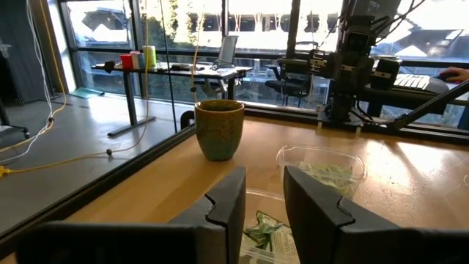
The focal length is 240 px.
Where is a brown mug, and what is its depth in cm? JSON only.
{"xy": [218, 113], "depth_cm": 44.1}
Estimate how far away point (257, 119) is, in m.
0.767
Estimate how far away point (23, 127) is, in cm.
274.8
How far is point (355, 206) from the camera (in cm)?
6.6
